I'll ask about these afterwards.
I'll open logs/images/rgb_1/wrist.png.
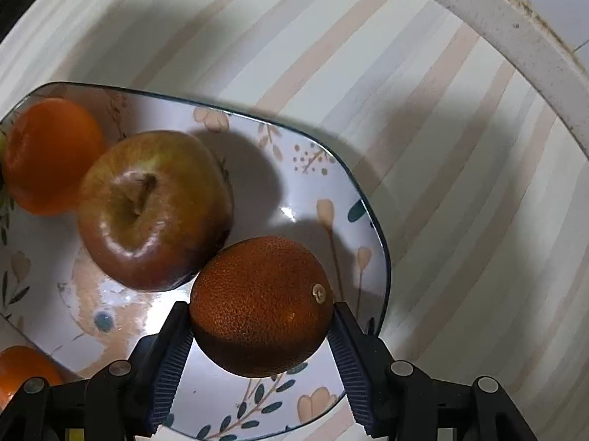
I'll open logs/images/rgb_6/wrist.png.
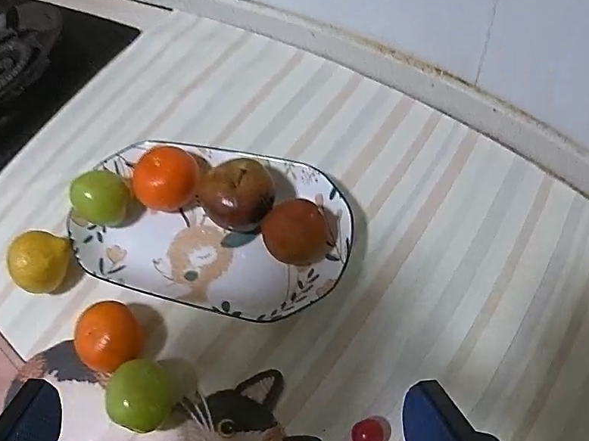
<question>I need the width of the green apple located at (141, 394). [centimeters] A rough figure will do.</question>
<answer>Somewhere near 6 cm.</answer>
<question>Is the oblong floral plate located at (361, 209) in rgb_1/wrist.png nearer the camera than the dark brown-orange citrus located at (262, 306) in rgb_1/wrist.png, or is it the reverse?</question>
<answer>The dark brown-orange citrus is in front.</answer>
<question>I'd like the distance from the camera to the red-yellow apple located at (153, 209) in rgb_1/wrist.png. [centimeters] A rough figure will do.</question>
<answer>It's roughly 10 cm from the lens.</answer>
